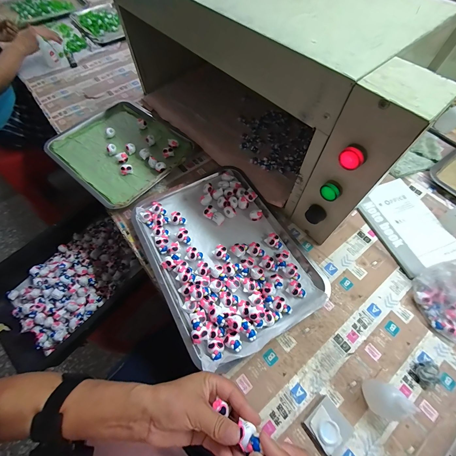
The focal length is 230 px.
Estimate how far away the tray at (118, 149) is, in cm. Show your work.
Edges: (82, 186), (159, 120)
True span ≈ 25.4 cm
Span in pixels = sqrt((159 - 82)^2 + (186 - 120)^2) = 101 px
Distance = focal length * true span / span in pixels = 230 * 25.4 / 101 = 57.8 cm
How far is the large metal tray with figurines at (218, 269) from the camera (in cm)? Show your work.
Edges: (160, 196), (259, 351)
True span ≈ 35.1 cm
Span in pixels = sqrt((259 - 160)^2 + (351 - 196)^2) = 184 px
Distance = focal length * true span / span in pixels = 230 * 35.1 / 184 = 43.9 cm
